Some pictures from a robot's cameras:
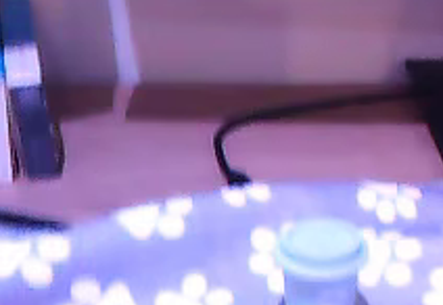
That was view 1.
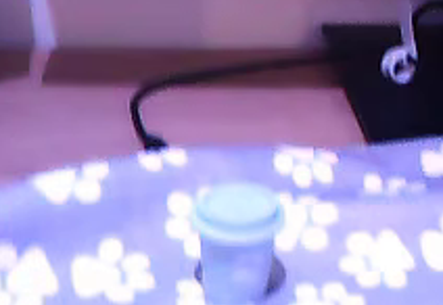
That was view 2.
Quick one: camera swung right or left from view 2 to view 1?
left
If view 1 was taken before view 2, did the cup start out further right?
yes
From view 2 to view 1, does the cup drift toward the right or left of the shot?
right
